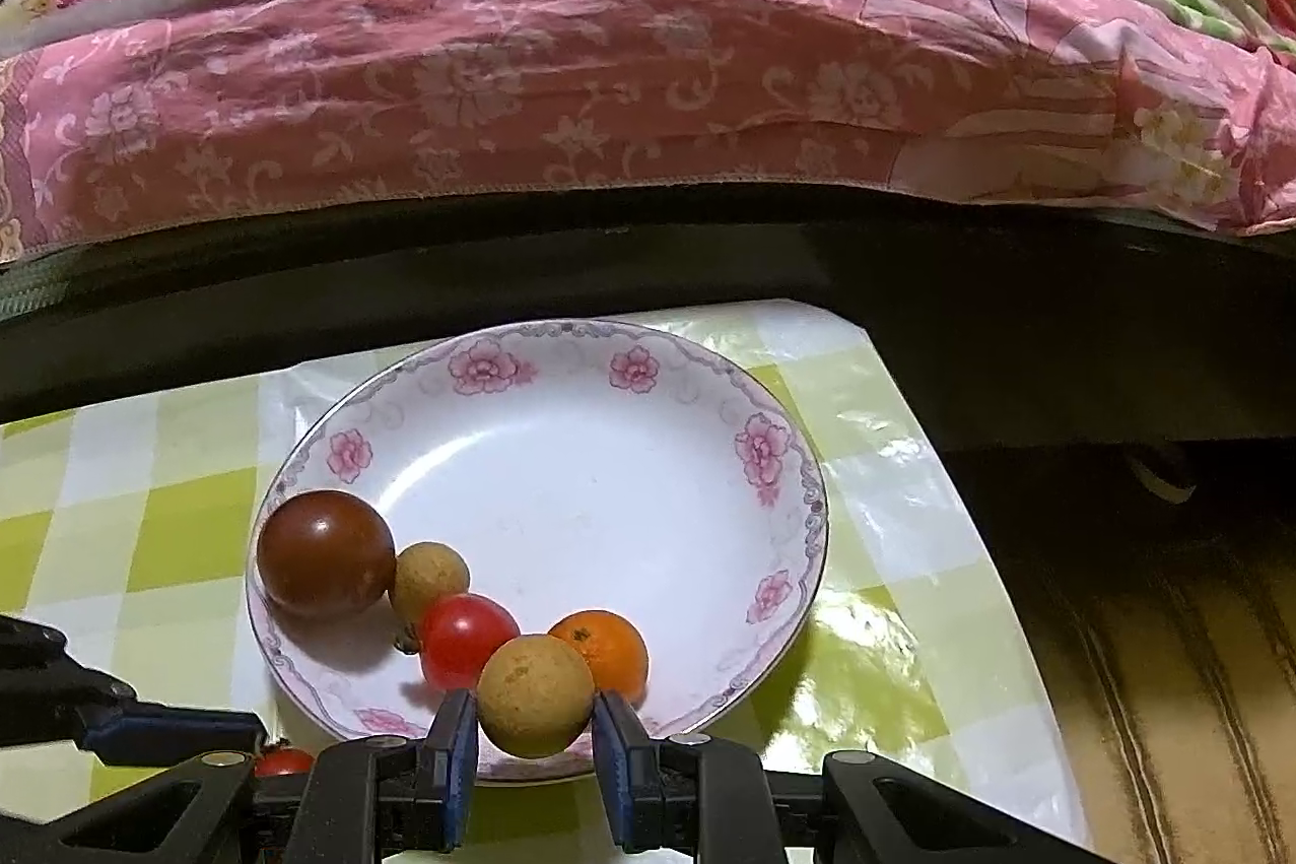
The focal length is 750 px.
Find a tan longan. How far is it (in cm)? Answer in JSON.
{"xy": [429, 578], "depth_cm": 22.5}
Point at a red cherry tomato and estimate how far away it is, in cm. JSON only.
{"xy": [465, 636], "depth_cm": 20.4}
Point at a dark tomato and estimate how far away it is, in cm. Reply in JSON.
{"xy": [323, 551], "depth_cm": 20.9}
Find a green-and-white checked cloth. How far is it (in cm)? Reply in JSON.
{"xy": [128, 521], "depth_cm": 29.4}
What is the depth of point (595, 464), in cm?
27.1
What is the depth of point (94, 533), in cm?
29.1
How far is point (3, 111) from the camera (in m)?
0.267
